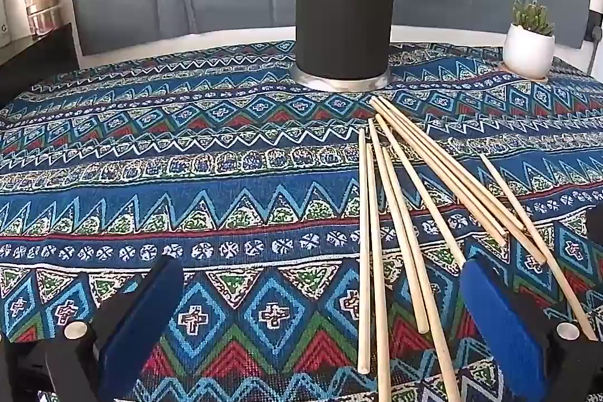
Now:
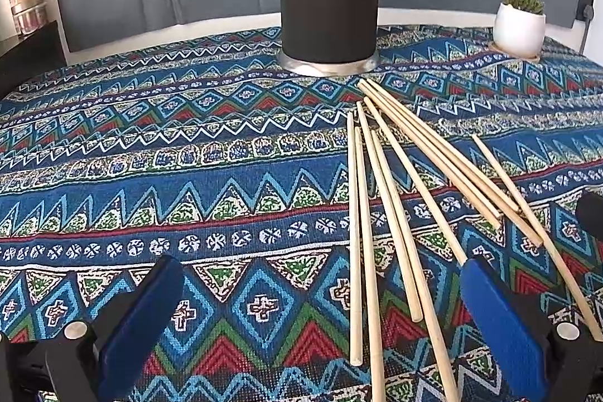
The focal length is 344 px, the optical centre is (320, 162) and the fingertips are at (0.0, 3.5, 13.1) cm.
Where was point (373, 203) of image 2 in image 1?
[383, 218]
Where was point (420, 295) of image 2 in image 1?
[427, 306]
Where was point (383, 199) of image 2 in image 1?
[393, 214]
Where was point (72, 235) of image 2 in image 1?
[84, 237]
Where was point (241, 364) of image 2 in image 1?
[251, 369]
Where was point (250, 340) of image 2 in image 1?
[261, 346]
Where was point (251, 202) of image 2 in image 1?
[264, 212]
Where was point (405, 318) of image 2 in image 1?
[412, 330]
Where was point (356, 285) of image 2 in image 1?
[365, 296]
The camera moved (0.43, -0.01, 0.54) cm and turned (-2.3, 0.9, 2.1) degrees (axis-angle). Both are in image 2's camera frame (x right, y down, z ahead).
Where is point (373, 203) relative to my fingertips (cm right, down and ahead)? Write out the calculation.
Same point in image 1: (383, 218)
Lens distortion: small
Corrected for the turn = (383, 218) rotated by (2.3, -0.9, -2.1) degrees = (379, 202)
Disparity in x = 379 - 373 = 6 px, too small to triangulate
Depth ≈ 19.1 cm
Right of the camera = (x - centre x) * depth / focal length = (373 - 320) * 19.1 / 344 = 2.9 cm
Down from the camera = (y - centre y) * depth / focal length = (203 - 162) * 19.1 / 344 = 2.3 cm
Offset = (right, down, depth) - fingertips = (2.9, 2.3, 19.1) - (0.0, 3.5, 13.1) = (2.9, -1.2, 6.0) cm
Between the fingers? no
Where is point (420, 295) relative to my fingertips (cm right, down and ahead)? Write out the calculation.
Same point in image 1: (427, 306)
Lens distortion: too large to triangulate
Depth ≈ 13.6 cm
Right of the camera ≈ 4.4 cm
Down from the camera ≈ 5.7 cm
Offset = (right, down, depth) - fingertips = (4.4, 5.7, 13.6) - (0.0, 3.5, 13.1) = (4.4, 2.2, 0.5) cm
Between the fingers? no
